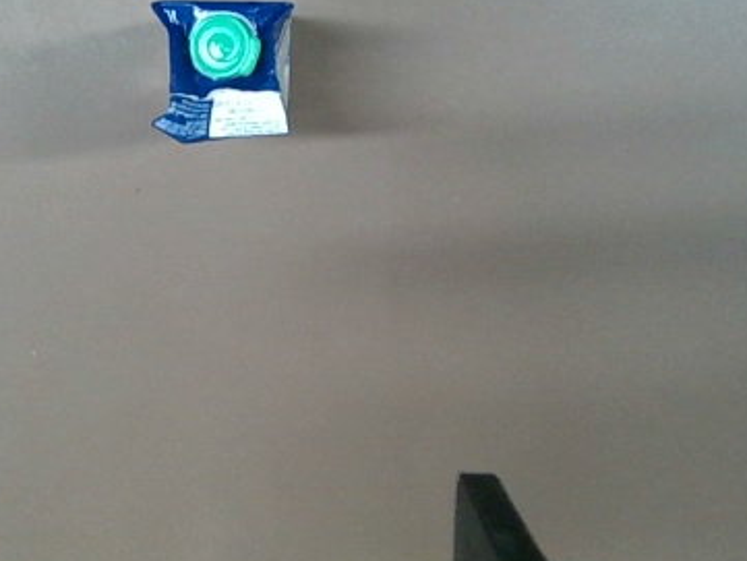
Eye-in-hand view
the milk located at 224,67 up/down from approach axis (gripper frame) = Up by 113 millimetres
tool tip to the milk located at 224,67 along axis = 234 millimetres
